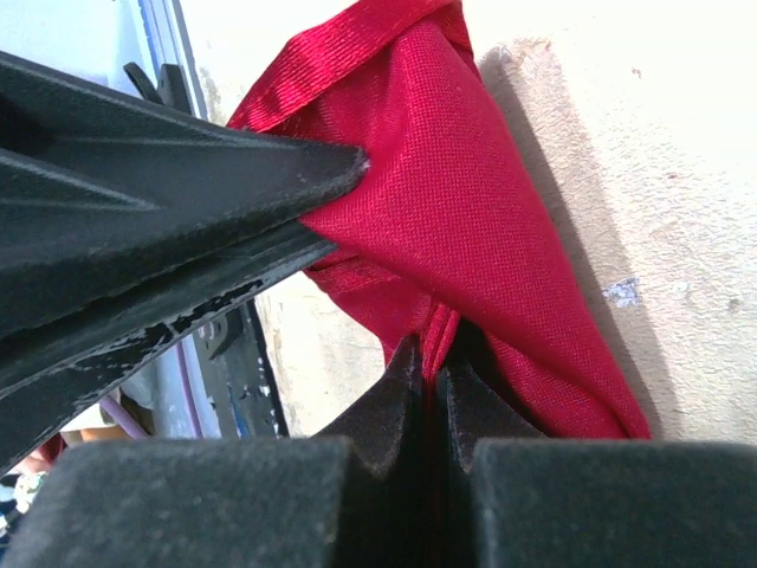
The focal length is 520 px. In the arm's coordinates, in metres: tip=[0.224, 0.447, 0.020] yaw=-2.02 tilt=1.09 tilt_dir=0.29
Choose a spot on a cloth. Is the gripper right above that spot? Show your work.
Cloth: at (450, 255)
Going straight down, the gripper lands at: (453, 340)
Gap right in the picture ~ 0.045 m
Gap up in the picture ~ 0.032 m
Picture right, in the arm's axes = (cos(yaw), sin(yaw)) = (cos(-2.02), sin(-2.02)) = (-0.434, -0.901)
Picture up, in the arm's axes = (-sin(yaw), cos(yaw)) = (0.901, -0.434)
Move = gap right * picture right + gap up * picture up = 0.045 * (-0.434, -0.901) + 0.032 * (0.901, -0.434) = (0.009, -0.054) m
Goal = tip + move = (0.224, 0.447) + (0.009, -0.054) = (0.233, 0.393) m
Length of the move = sqrt(0.009**2 + (-0.054)**2) = 0.055 m
Lined up (within 0.02 m)? 0.055 >= 0.02, so no
